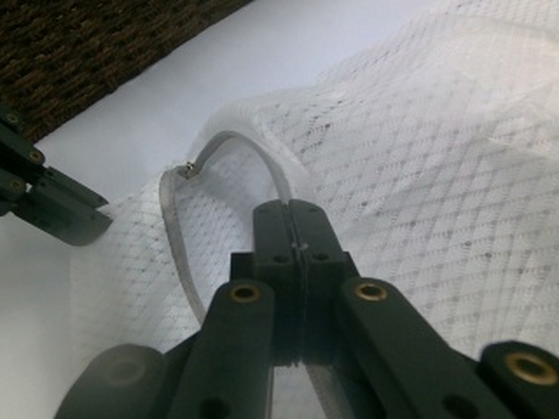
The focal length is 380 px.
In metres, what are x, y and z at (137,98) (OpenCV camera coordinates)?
(-0.112, -0.087, 0.291)

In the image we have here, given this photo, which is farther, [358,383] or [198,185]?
[198,185]

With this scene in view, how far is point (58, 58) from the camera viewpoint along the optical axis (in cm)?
25.7

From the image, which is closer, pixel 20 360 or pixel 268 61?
pixel 20 360

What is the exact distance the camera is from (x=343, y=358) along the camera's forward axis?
72 mm

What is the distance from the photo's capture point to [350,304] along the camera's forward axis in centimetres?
6.7

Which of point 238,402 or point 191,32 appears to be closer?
point 238,402

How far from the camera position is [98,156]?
263mm

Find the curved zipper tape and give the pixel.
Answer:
[175,227]

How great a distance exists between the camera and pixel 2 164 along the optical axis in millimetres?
173

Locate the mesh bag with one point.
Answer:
[449,175]

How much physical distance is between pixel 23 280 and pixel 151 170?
10.3cm

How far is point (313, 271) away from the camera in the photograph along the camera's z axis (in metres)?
0.079

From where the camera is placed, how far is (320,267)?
79 mm

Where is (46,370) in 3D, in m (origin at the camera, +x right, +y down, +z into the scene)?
(-0.122, 0.084, 0.188)

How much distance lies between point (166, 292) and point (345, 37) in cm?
23.6

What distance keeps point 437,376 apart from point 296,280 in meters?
0.034

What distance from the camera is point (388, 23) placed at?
297 millimetres

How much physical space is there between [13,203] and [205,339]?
0.152 metres
